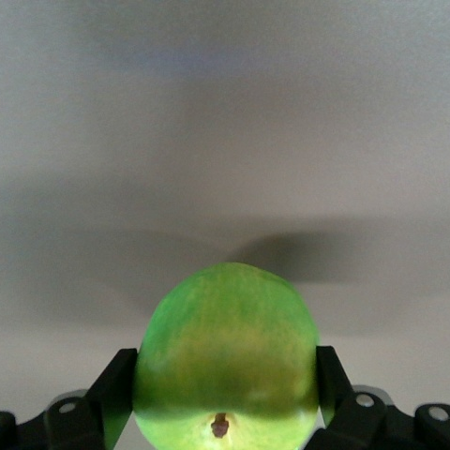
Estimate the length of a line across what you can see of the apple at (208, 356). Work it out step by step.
Physical span ≈ 6.6 cm
Edge pixels: (138, 356), (315, 356)
Span in pixels = 315 − 138 = 177 px
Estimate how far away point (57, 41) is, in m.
0.13
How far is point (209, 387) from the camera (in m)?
0.12
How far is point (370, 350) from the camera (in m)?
0.23
